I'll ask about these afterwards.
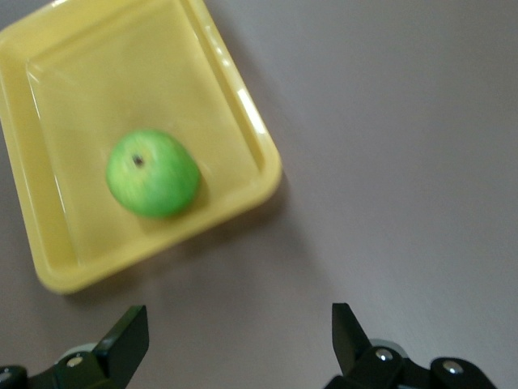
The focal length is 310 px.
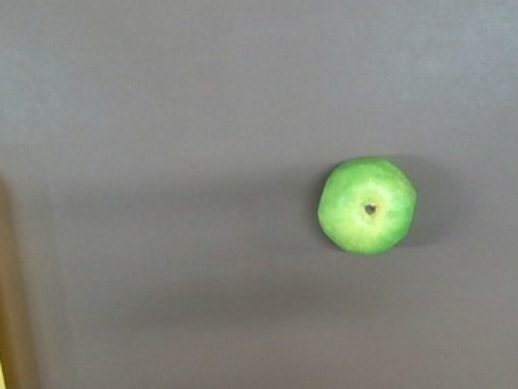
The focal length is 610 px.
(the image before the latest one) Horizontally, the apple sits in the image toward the left.
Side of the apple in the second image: right.
